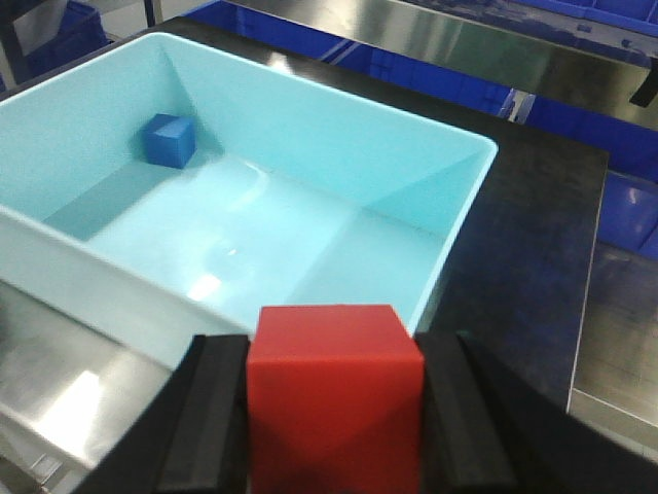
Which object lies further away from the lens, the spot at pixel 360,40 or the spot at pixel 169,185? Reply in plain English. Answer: the spot at pixel 360,40
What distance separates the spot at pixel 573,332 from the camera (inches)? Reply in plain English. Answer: It's roughly 15.5 inches from the lens.
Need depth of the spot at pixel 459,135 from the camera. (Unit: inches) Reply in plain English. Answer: Approximately 15.6 inches.
